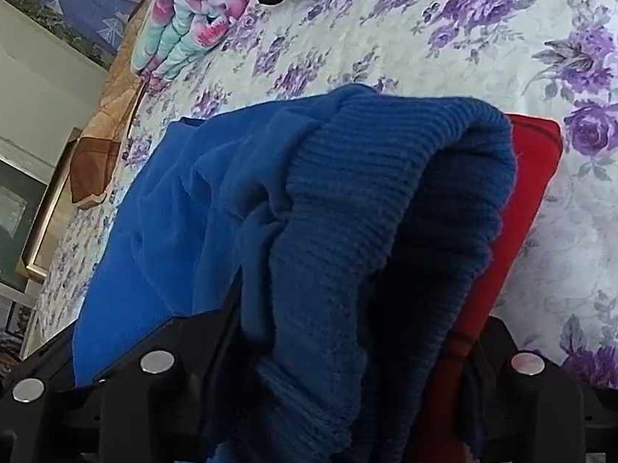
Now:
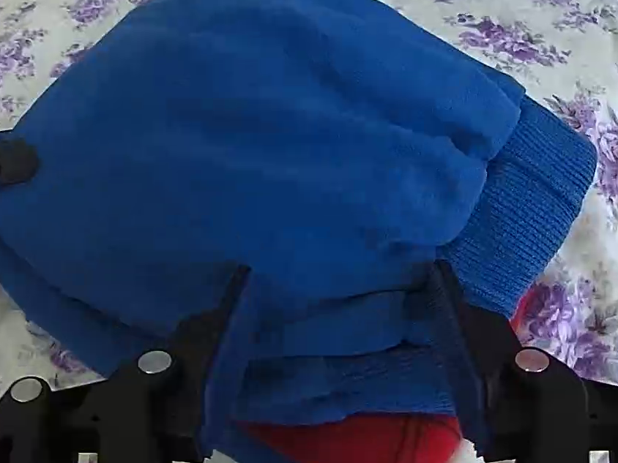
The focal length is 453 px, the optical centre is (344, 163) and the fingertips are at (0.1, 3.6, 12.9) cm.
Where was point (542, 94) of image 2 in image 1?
[532, 51]
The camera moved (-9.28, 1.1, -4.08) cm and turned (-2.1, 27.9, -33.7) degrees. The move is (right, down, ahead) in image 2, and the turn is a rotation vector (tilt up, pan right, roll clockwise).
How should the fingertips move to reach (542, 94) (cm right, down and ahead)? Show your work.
Same point in image 1: (532, 51)
Lens distortion: large, but it has little effect on this depth
Corrected for the turn = (532, 51) rotated by (2.1, -27.9, 33.7) degrees = (345, 98)
Shift in x = 345 - 542 = -197 px
Pixels from centre = 345 - 344 = 1 px
Depth = (focal length · move right - pixels from centre · move ahead) / shift = (453 · (-9.28) - 1 · (-4.08)) / (-197) = (-4203.84 - (-4.08)) / (-197) = -4199.76 / (-197) = 21.3 cm
Right of the camera ≈ 10.1 cm
Down from the camera ≈ -3.5 cm
Offset = (right, down, depth) - fingertips = (10.1, -3.5, 21.3) - (0.1, 3.6, 12.9) = (10.0, -7.1, 8.4) cm
Would closing now pinch that exact spot? no
